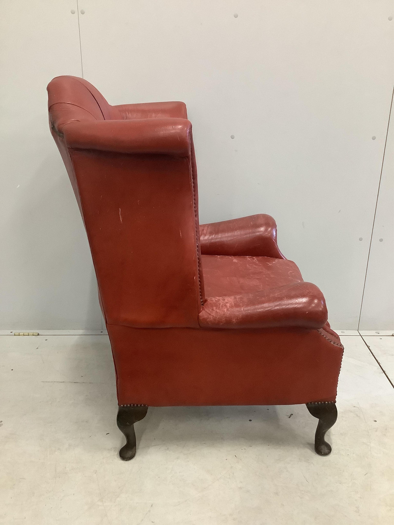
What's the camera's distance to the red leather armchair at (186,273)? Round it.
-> 4 feet.
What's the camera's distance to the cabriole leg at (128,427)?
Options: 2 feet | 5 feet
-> 5 feet
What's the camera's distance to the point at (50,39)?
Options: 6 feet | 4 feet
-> 6 feet
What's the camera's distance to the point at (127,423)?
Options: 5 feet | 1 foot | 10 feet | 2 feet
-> 5 feet
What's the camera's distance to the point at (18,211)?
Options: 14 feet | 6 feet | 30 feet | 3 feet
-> 6 feet
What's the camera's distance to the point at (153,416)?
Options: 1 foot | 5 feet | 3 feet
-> 5 feet
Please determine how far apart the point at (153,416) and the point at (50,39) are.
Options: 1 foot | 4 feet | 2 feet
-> 4 feet
